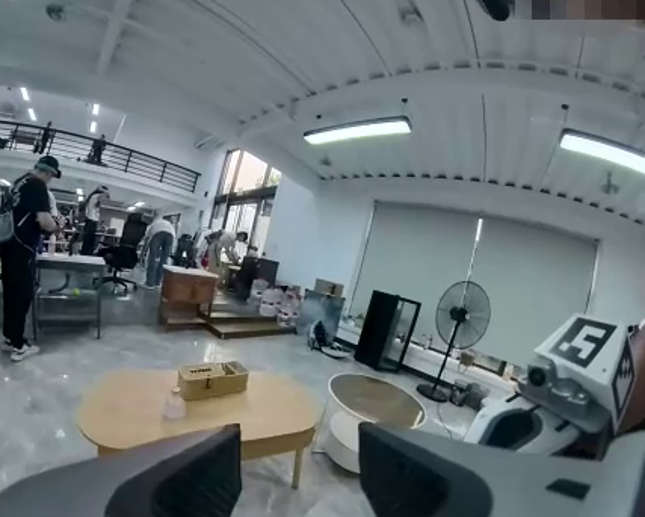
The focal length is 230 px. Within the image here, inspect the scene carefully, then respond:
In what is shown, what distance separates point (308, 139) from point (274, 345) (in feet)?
9.175

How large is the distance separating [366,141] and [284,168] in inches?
63.19

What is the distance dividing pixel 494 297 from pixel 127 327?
5149mm

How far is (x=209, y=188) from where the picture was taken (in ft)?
27.857

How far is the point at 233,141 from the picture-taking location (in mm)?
3323

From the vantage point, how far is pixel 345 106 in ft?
8.362

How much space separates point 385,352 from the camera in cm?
307.9

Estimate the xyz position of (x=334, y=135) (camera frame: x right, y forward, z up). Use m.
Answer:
(0.152, 2.614, 1.444)

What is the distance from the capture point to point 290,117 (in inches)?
104.60

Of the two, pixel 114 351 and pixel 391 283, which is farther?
pixel 391 283

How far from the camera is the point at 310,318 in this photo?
377.1 cm

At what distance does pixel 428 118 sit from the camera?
2359 millimetres

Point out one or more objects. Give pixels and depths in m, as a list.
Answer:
- standing fan (462,316): 2.572 m
- small container (174,405): 0.627 m
- wooden box (212,378): 0.812 m

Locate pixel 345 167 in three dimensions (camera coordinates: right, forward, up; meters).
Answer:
(0.418, 4.177, 1.676)

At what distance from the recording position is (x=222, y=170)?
8.502 meters

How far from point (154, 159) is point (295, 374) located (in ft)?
31.004

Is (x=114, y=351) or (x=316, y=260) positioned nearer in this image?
(x=114, y=351)

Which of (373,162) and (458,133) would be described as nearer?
(458,133)
